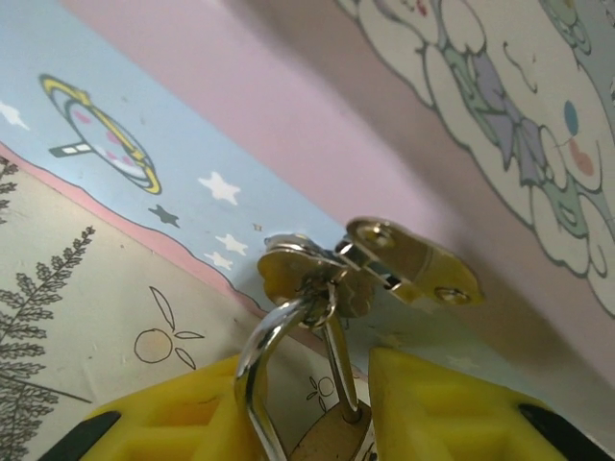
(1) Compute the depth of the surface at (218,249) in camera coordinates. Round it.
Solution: approx. 8 cm
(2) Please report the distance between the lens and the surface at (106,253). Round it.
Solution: approx. 9 cm
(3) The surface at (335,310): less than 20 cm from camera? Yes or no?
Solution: yes
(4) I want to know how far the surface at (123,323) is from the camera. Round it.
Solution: approx. 8 cm
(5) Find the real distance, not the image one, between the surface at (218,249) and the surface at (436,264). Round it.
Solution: approx. 5 cm
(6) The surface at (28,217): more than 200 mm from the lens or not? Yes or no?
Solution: no
